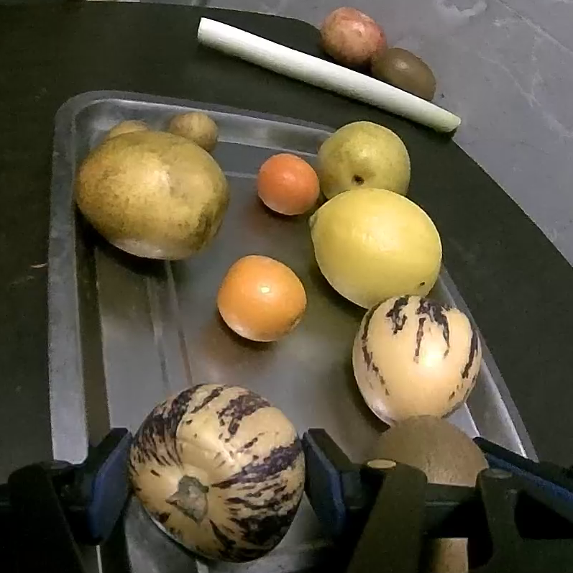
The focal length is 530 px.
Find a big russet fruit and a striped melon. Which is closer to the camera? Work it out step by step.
Big russet fruit: pixel (152, 194), depth: about 19.8 cm
Striped melon: pixel (216, 471), depth: about 13.2 cm
Compare the depths: 13.2 < 19.8
Answer: striped melon
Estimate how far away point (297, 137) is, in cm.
33.2
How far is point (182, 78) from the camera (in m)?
0.358
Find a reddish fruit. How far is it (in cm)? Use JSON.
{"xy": [351, 34], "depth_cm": 45.2}
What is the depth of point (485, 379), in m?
0.239
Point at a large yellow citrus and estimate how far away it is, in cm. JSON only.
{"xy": [376, 246], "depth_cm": 22.5}
